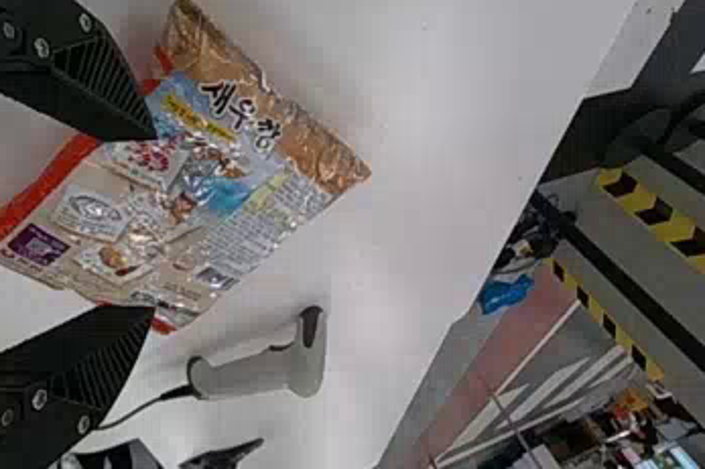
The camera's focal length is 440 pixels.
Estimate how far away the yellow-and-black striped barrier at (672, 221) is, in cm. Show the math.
Actual size ≈ 13.2 cm
Edges: (660, 238), (679, 212)
Size in pixels = √((679 − 660)² + (238 − 212)²) = 32 px
Distance from the camera = focal length × actual size / size in pixels = 440 × 13.2 / 32 = 181.5 cm
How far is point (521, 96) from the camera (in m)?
0.38
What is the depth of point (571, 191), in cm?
215.8
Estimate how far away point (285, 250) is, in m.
0.42
